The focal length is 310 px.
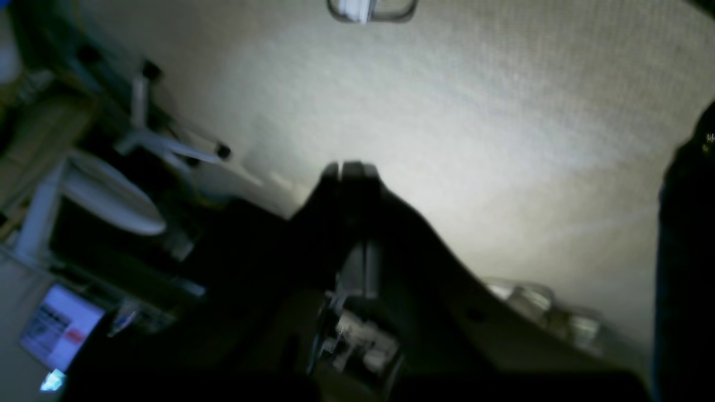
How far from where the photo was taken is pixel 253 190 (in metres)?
1.63

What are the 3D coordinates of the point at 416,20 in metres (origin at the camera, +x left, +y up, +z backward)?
(-0.114, 0.354, -0.596)

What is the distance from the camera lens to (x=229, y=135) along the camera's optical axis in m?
1.28

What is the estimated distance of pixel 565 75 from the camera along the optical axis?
1.845ft

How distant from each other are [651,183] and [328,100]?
794 millimetres

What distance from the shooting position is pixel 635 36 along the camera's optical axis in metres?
0.47

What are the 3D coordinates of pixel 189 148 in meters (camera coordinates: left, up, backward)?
(0.791, 0.249, -1.430)

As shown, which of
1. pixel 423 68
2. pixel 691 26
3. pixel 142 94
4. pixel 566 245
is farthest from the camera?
pixel 142 94

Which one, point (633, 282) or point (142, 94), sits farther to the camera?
point (142, 94)

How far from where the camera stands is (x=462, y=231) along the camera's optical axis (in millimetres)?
1128

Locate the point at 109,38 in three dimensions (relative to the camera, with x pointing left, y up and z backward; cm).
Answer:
(89.1, 58.5, -108.2)

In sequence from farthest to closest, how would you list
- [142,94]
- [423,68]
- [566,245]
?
[142,94] → [566,245] → [423,68]

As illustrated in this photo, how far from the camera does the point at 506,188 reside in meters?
0.85

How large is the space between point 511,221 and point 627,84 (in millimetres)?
508

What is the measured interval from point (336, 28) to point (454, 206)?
0.64 m

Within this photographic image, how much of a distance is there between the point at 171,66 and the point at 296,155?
1.712 feet

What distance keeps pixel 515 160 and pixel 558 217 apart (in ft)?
0.81

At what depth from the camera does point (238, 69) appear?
93.1 centimetres

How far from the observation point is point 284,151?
1.20 meters

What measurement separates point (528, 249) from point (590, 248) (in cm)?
17.8

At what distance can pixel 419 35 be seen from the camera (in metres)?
0.62

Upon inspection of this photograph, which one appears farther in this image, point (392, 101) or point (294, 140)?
point (294, 140)
